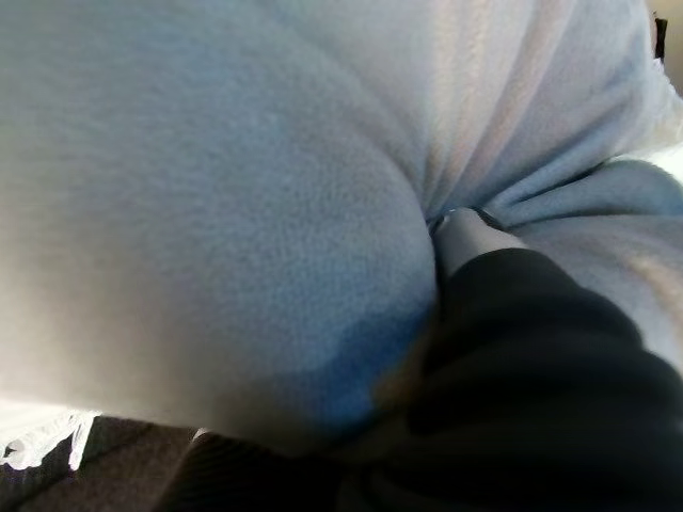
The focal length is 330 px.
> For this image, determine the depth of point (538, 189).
10.3 cm
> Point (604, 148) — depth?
10.3 cm
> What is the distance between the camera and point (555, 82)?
9.4 cm
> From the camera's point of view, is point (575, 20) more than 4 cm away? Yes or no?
yes
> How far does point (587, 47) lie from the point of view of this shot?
9.2 cm
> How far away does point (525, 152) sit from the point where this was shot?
9.9 cm
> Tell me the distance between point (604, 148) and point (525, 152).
2.8 cm
